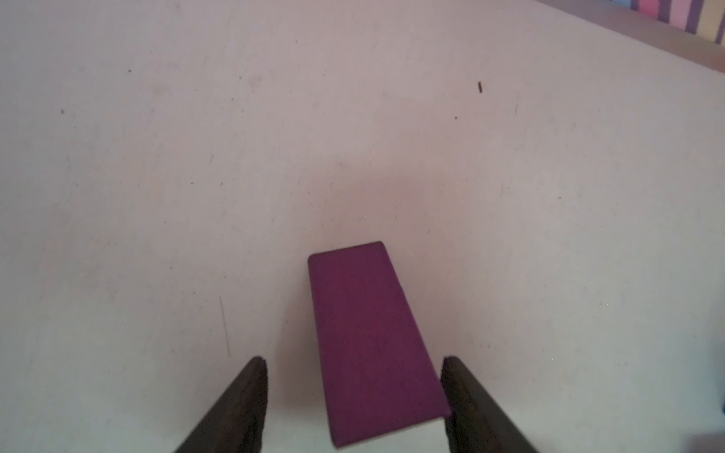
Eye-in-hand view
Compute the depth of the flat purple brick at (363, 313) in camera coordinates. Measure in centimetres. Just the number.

9.7

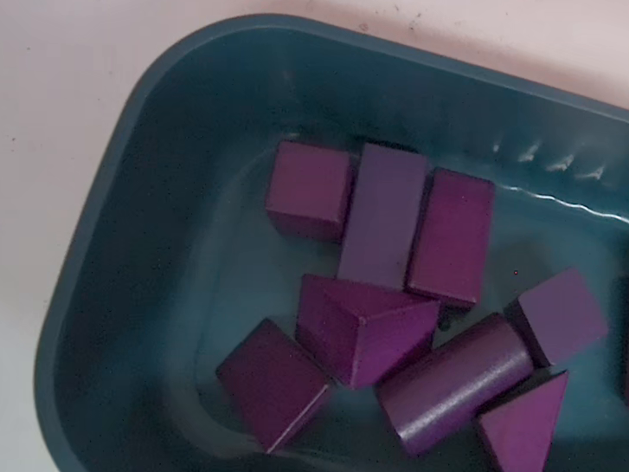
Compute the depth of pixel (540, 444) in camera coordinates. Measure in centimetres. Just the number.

20.6

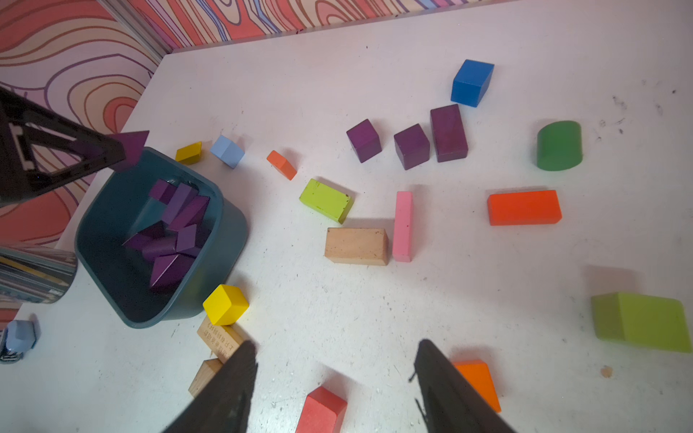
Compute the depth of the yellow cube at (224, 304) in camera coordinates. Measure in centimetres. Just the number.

26.7

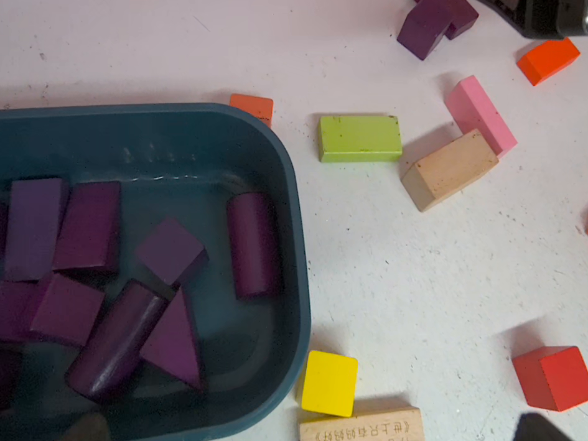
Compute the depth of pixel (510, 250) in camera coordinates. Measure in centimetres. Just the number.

30.4

